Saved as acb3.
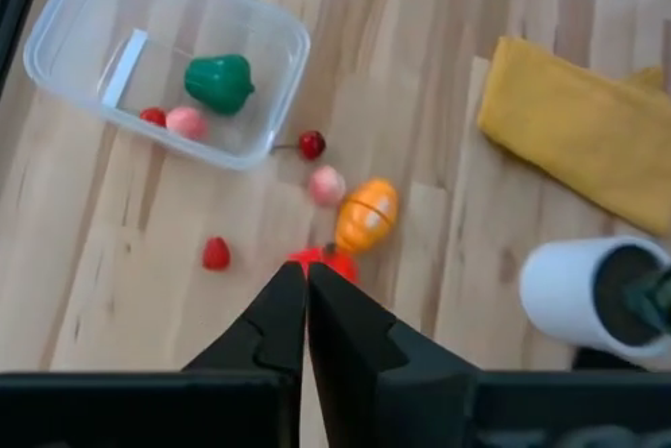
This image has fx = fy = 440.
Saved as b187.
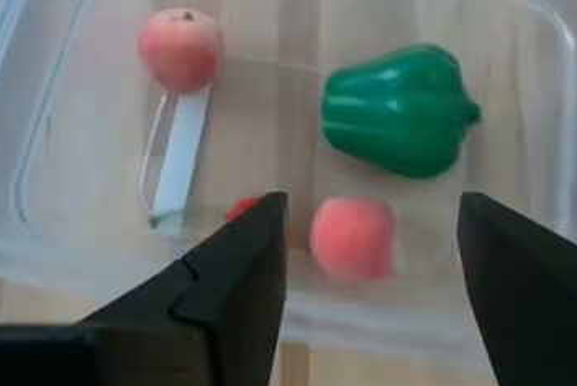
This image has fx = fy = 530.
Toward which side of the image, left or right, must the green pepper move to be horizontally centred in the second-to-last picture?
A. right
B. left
A
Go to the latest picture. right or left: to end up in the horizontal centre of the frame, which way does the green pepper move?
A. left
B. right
A
